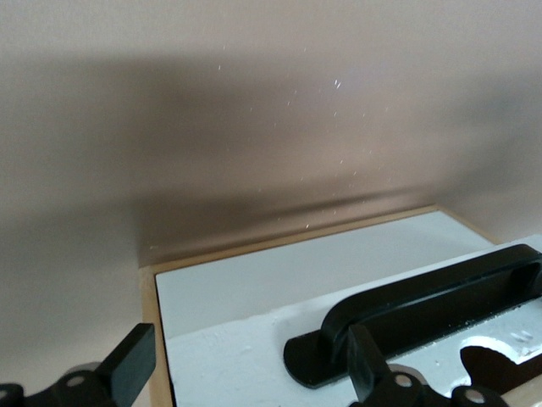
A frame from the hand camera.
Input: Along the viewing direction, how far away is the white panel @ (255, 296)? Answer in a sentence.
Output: The camera sees the white panel @ (255, 296) at a depth of 10.4 inches.
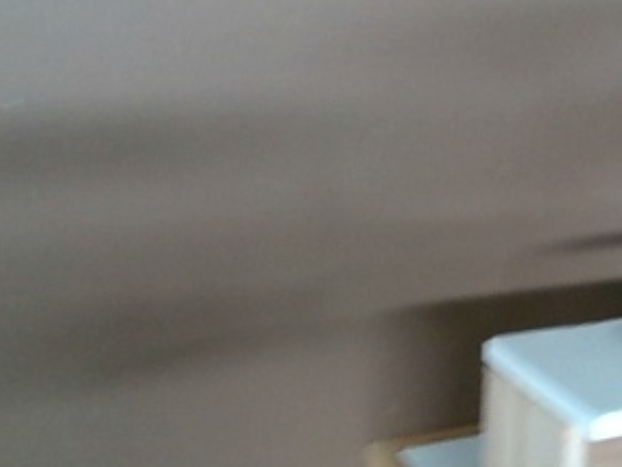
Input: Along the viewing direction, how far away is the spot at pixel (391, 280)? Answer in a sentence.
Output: The camera sees the spot at pixel (391, 280) at a depth of 18.7 inches.
